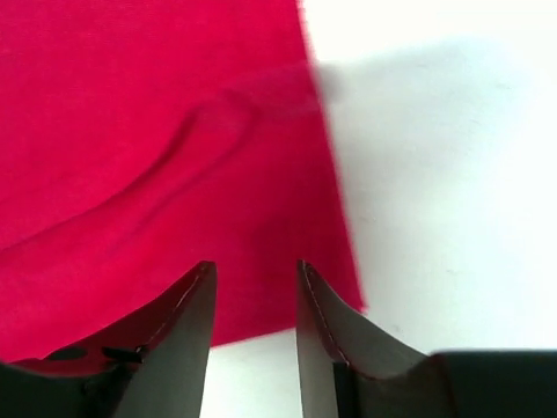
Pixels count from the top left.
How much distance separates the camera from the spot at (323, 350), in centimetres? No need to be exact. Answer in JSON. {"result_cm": 8}
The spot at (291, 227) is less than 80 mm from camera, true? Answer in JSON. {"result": false}
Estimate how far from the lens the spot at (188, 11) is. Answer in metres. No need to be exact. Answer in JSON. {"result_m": 0.16}
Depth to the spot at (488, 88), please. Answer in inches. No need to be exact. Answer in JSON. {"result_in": 7}
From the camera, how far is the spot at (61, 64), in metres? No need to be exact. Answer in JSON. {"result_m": 0.17}
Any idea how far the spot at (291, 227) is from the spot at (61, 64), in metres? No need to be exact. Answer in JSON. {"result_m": 0.11}
